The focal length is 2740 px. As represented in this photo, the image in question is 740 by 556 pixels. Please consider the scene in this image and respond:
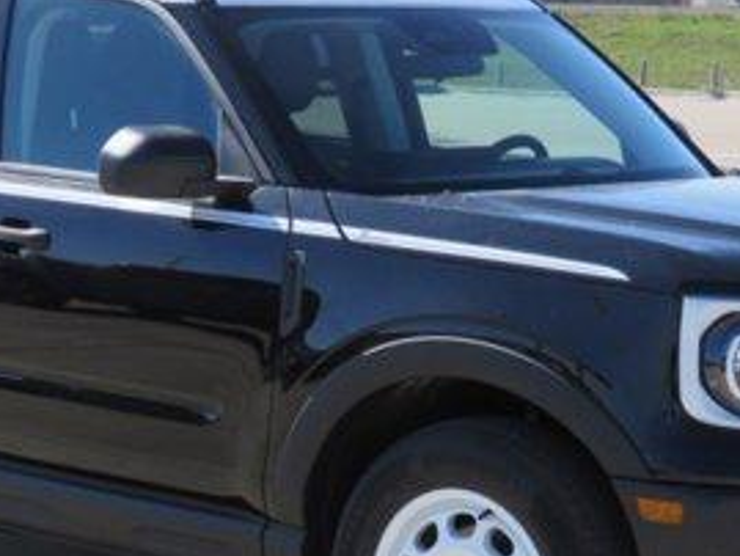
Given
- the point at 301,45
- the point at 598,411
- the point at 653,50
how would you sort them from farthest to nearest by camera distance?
the point at 653,50 → the point at 301,45 → the point at 598,411

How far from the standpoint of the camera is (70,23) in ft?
22.5

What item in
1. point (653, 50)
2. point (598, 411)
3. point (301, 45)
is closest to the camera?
point (598, 411)

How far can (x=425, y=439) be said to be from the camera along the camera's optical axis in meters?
5.93

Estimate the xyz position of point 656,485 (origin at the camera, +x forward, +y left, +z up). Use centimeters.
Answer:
(555, -58, -42)

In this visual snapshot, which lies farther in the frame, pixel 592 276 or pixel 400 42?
pixel 400 42

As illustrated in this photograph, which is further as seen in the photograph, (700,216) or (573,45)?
(573,45)

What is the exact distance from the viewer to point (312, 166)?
6309mm

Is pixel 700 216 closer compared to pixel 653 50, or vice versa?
pixel 700 216

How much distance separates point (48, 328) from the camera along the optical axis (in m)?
6.62

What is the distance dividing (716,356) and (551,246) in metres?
0.46

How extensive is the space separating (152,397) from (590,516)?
4.12 feet

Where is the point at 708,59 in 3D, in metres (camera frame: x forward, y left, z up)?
(58.56, -7.23, 4.67)

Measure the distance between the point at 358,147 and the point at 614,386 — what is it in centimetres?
111

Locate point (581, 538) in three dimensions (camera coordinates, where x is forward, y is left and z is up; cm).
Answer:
(564, -44, -54)

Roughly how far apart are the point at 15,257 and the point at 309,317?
0.93 meters

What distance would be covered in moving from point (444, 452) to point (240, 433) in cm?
60

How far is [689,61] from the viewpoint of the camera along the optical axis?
57.2m

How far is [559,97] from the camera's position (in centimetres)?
722

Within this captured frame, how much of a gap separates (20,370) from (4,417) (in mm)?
145

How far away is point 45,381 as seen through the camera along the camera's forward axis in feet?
21.8

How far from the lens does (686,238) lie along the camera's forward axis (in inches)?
228

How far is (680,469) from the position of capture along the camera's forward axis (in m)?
5.53
